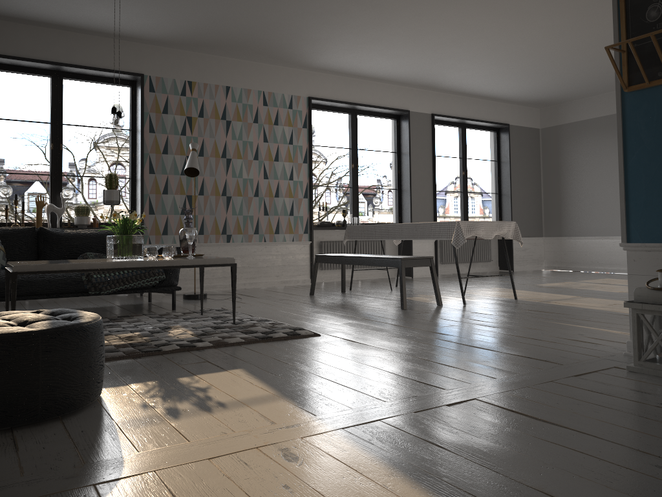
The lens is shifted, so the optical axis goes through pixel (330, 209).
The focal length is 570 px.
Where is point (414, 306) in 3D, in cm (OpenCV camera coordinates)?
(77, 90, 530)

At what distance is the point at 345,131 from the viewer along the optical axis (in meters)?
45.8

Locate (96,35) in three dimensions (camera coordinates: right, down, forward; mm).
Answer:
(-2695, -1995, 6560)

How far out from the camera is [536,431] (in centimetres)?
189

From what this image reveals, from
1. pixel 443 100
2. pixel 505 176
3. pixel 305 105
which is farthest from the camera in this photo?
pixel 505 176

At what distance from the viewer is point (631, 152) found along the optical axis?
120 inches

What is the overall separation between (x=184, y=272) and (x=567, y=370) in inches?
204

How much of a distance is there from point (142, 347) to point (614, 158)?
28.1 feet

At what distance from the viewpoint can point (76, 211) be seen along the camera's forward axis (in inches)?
254

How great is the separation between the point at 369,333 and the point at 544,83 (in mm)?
6586

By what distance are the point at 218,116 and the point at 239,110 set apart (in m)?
0.30

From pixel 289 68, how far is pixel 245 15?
191 centimetres

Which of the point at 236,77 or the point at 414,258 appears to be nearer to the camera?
the point at 414,258

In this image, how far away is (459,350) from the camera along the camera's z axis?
325 centimetres

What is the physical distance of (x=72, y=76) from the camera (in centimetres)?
662

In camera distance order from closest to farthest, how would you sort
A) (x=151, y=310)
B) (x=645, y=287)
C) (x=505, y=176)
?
1. (x=645, y=287)
2. (x=151, y=310)
3. (x=505, y=176)

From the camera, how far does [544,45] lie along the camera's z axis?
714 centimetres

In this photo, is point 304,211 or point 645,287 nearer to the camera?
point 645,287

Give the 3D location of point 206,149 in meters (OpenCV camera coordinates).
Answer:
(-1.57, -0.75, 7.22)

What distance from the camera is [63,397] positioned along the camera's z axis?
6.78ft

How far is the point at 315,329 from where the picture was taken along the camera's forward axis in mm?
4074

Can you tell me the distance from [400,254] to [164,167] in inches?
122
